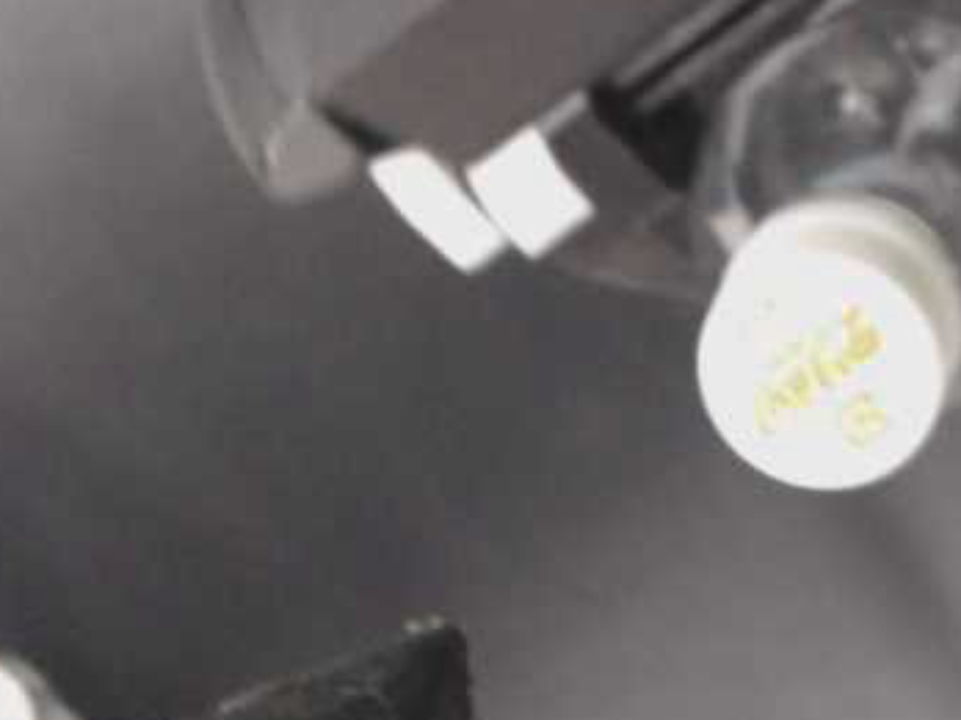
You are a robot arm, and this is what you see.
Hey, how wide's the white cap at pixel column 829, row 343? No need to be exact. Write numbers in words. -> three centimetres
Estimate depth: the white cap at pixel column 829, row 343. No need to be exact. Write numbers in words. -> twenty-two centimetres
